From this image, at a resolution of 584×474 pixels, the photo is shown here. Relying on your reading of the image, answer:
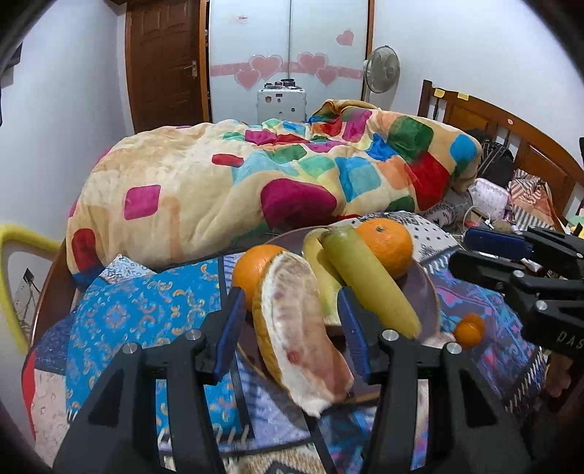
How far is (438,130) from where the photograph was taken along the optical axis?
503 millimetres

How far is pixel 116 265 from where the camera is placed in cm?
29.3

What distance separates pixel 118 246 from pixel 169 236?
5.85 inches

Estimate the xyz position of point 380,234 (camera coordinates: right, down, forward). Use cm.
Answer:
(7.9, 0.0, 19.4)

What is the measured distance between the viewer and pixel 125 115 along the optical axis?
5.562 ft

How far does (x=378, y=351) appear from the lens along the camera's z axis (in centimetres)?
6.8

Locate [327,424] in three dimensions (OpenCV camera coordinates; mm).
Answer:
(25, 137, 117)

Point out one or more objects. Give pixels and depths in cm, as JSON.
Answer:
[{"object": "plate", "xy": [427, 295], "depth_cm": 18.4}, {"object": "pomelo wedge", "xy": [299, 328], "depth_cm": 12.8}]

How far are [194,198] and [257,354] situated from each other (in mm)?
352

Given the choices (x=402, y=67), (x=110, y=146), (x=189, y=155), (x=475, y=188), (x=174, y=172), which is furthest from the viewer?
(x=110, y=146)

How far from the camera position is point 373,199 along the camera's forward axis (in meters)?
0.489

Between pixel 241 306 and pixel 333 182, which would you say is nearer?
pixel 241 306

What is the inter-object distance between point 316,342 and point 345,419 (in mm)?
72

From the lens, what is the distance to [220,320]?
8.7 cm

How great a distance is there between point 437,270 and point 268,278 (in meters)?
0.212

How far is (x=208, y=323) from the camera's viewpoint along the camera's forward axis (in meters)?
0.085

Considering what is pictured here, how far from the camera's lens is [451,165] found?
0.480m

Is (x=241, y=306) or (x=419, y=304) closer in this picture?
(x=241, y=306)
